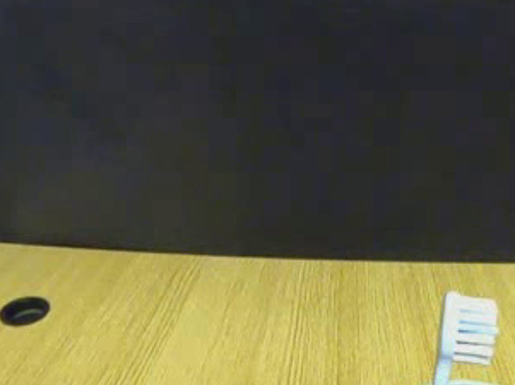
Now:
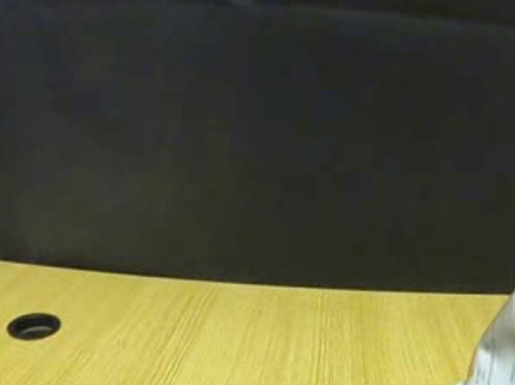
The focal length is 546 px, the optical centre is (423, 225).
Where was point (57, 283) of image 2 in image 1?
[47, 263]
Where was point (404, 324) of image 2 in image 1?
[383, 297]
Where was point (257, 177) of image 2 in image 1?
[233, 155]
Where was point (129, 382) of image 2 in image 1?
[113, 365]
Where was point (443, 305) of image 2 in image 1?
[425, 276]
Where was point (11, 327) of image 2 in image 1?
[3, 313]
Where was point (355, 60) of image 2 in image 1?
[323, 36]
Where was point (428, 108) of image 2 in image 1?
[401, 82]
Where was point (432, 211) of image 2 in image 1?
[409, 184]
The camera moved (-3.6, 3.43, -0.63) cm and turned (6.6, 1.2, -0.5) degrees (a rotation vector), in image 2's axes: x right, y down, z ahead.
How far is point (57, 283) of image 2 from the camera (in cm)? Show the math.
Same point in image 1: (47, 263)
Lens distortion: too large to triangulate
Estimated depth ~ 53.1 cm
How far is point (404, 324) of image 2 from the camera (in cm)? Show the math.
Same point in image 1: (383, 297)
Lens distortion: too large to triangulate
Estimated depth ~ 55.6 cm
